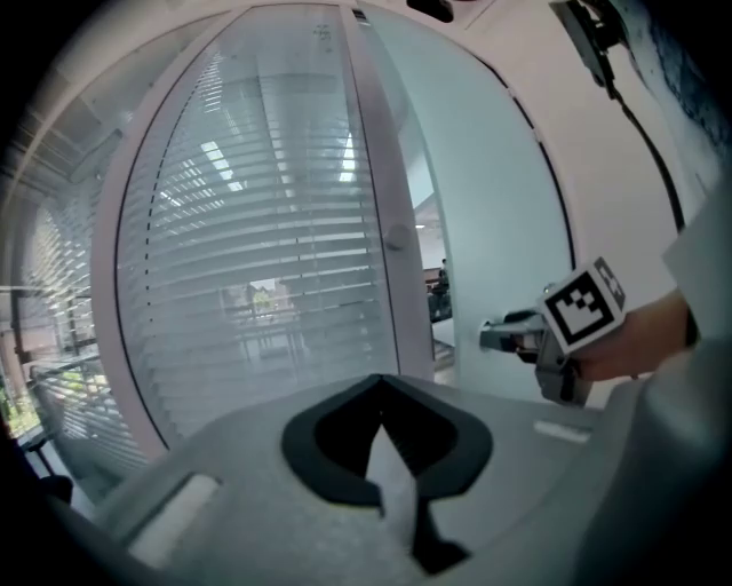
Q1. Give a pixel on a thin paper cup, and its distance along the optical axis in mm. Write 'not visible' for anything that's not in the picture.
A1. not visible

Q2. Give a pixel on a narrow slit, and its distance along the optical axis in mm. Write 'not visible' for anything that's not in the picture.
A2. (439, 309), 3323 millimeters

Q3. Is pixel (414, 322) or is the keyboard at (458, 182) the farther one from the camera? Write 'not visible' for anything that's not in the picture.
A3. not visible

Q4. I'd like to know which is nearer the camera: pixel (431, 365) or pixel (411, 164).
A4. pixel (431, 365)

